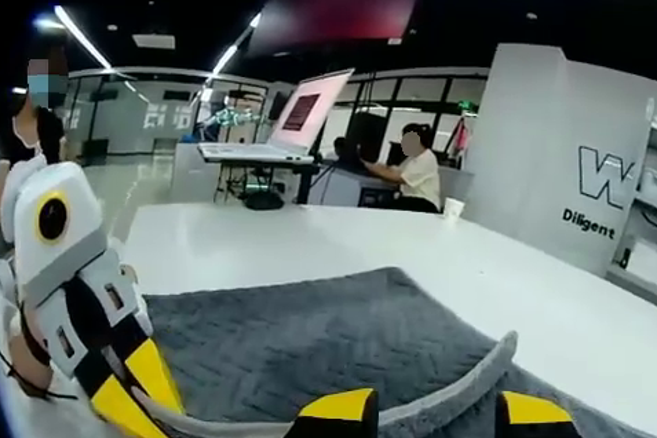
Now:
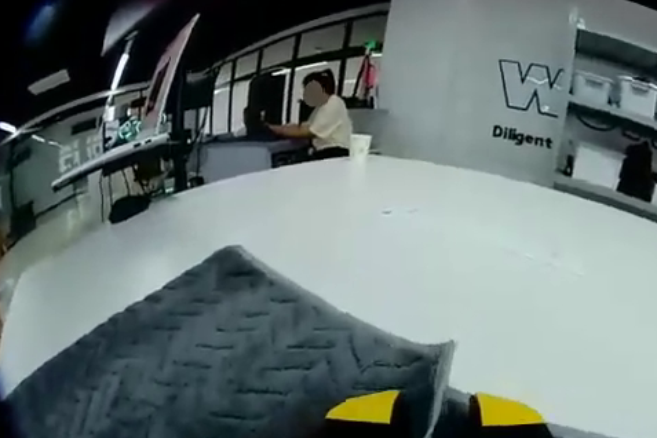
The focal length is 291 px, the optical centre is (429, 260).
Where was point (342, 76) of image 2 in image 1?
[434, 129]
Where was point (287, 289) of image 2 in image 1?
[434, 301]
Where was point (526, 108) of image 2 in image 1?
[597, 196]
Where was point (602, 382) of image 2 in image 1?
[590, 384]
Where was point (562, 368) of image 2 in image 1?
[570, 372]
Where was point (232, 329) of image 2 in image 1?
[407, 312]
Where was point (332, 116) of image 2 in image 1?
[424, 168]
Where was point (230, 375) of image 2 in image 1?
[413, 331]
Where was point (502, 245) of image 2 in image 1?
[551, 310]
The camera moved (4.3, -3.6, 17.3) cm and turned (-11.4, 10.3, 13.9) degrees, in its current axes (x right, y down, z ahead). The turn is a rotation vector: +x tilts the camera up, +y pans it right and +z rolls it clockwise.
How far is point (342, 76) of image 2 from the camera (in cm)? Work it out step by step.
In image 1: (434, 129)
Lens distortion: too large to triangulate
Depth ≈ 307.1 cm
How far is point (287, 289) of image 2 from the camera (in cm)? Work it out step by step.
In image 1: (434, 301)
Lens distortion: too large to triangulate
Depth ≈ 18.2 cm
